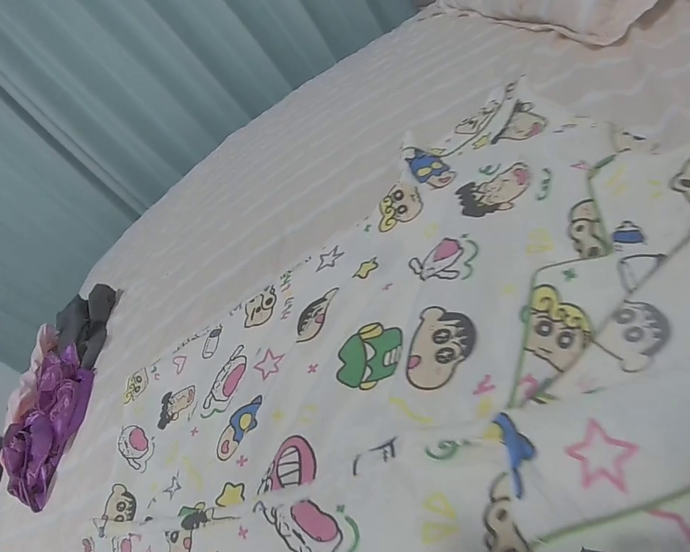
Q1. Tell me if the surface at (136, 441) is farther away than the surface at (456, 419). (Y/N)
A1. Y

Q2. Tell me if the surface at (563, 121) is farther away than the surface at (413, 105). (Y/N)
A2. N

Q3. Tell me if the surface at (144, 76) is farther away than the surface at (178, 262). (Y/N)
A3. Y

Q4. What's the as-the-crow-flies distance from the surface at (144, 76) to the surface at (396, 216) in cm?
A4. 151.7 cm

Q5. Determine whether the surface at (396, 216) is positioned at a distance of less than 60 cm from the camera. (Y/N)
A5. Y

Q6. Find the real distance, not the image one, between the surface at (178, 262) and the surface at (136, 441). In cm, please.
A6. 38.4 cm

Q7. How far is the surface at (413, 105) away from the surface at (456, 419) in cm?
A7. 46.2 cm

